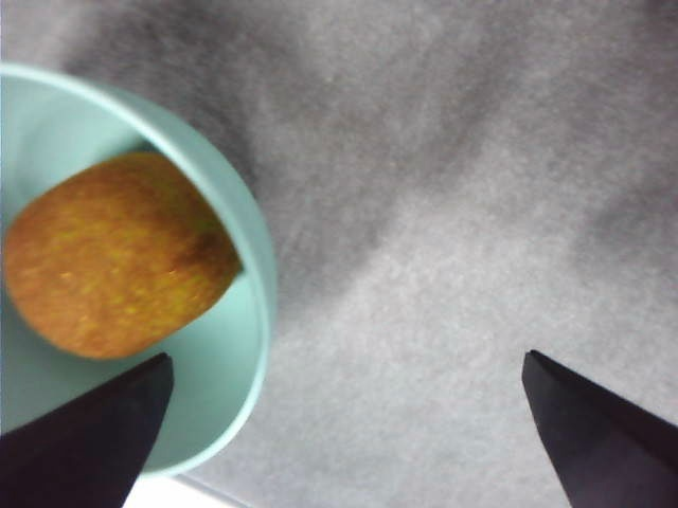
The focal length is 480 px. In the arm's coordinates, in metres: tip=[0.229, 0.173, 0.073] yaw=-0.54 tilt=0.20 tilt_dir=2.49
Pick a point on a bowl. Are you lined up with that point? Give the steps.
Bowl: pixel (65, 122)
Spot straight below the gripper: (377, 287)
Error right in the image ≈ -0.091 m
Error up in the image ≈ 0.056 m
Image right, in the arm's axes = (cos(yaw), sin(yaw)) = (cos(-0.54), sin(-0.54)) = (0.858, -0.514)
Image up, in the arm's axes = (-sin(yaw), cos(yaw)) = (0.514, 0.858)
Move = error right · image right + error up · image up = -0.091 · (0.858, -0.514) + 0.056 · (0.514, 0.858) = (-0.049, 0.095) m
Target = tip + move = (0.229, 0.173) + (-0.049, 0.095) = (0.180, 0.268) m
Distance to move = √((-0.049)² + 0.095²) = 0.107 m
Lined up (within 0.02 m)? 0.107 ≥ 0.02, so no
